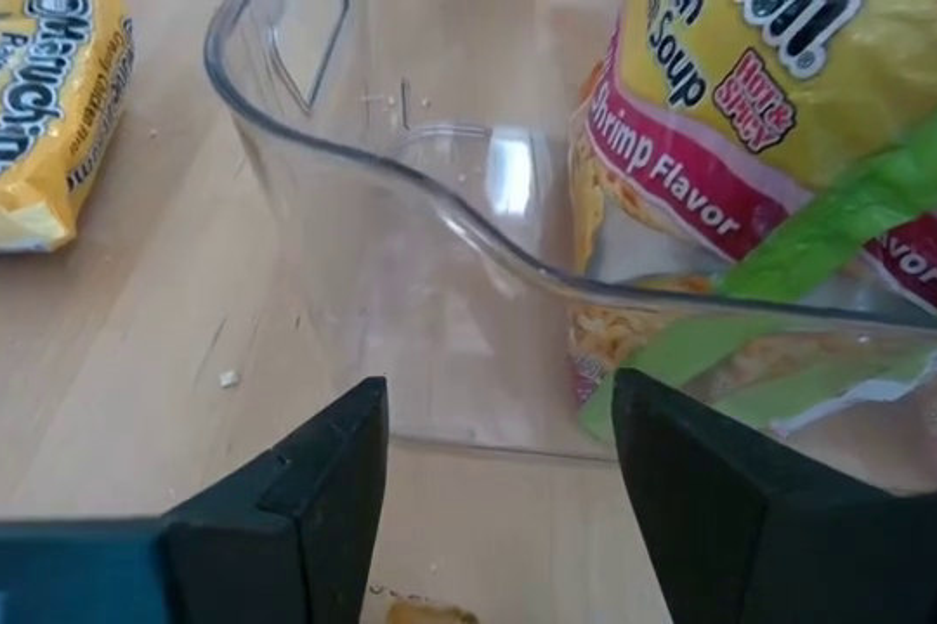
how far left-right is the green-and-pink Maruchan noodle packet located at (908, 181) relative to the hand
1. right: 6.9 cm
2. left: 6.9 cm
1. right: 6.9 cm

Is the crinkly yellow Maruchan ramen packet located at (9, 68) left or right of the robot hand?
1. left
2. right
1. left

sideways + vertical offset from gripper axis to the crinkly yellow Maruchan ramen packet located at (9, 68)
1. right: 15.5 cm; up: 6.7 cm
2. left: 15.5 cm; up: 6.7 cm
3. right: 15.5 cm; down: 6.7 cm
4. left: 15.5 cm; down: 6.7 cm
2. left: 15.5 cm; up: 6.7 cm

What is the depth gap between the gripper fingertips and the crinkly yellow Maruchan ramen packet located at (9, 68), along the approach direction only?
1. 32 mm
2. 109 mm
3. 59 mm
2. 109 mm

